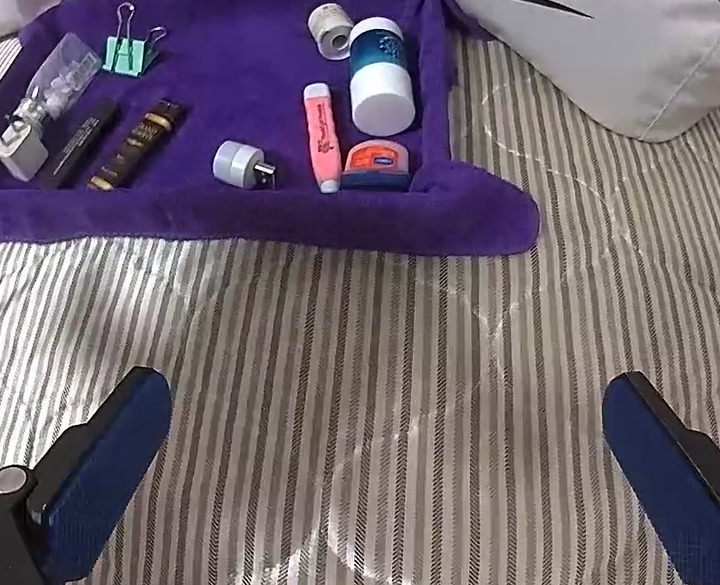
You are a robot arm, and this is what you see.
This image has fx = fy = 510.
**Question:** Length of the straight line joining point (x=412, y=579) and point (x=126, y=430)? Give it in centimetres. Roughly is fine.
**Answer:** ~15 cm

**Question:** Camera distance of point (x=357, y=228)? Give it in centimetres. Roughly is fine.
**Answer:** Somewhere near 24 cm.

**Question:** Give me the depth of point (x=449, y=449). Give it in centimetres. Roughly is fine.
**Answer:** Point (x=449, y=449) sits about 22 cm away.

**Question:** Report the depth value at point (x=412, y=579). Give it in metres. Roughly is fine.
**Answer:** That's 0.19 m.

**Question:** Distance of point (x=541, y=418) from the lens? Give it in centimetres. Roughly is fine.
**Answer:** It's 22 cm away.

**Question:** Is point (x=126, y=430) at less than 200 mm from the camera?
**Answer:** Yes

